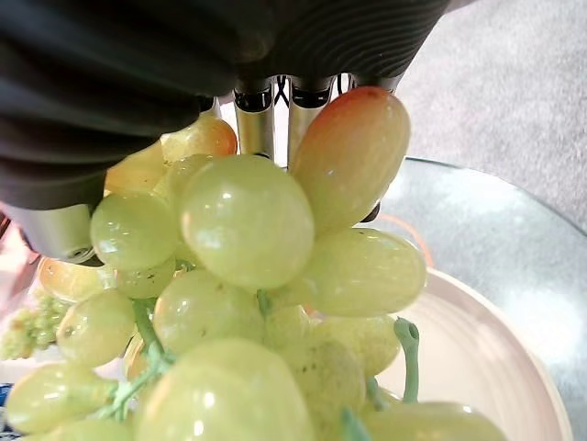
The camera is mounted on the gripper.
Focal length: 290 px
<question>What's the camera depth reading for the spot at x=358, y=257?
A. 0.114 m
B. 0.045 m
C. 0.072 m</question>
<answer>C</answer>
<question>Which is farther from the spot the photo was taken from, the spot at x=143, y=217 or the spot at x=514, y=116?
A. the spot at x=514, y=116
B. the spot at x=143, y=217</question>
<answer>A</answer>
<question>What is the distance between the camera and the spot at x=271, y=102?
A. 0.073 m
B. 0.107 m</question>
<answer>B</answer>
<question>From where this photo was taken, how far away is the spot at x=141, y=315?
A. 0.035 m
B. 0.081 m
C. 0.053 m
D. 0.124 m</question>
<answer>B</answer>
